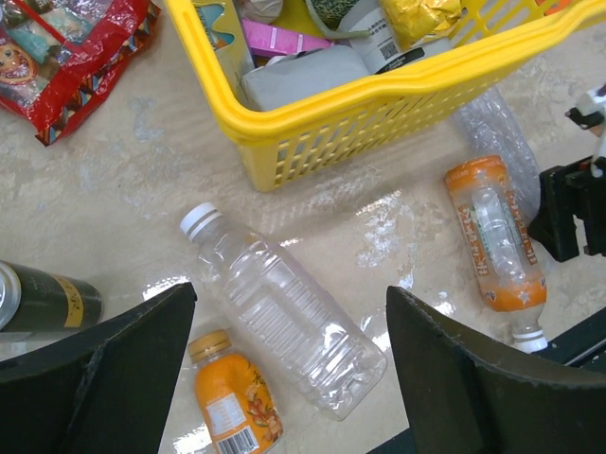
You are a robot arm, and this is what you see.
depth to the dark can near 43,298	27 cm.
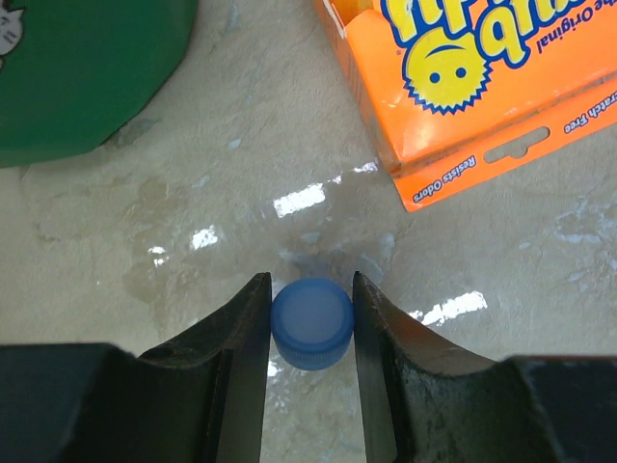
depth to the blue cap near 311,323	13 cm.
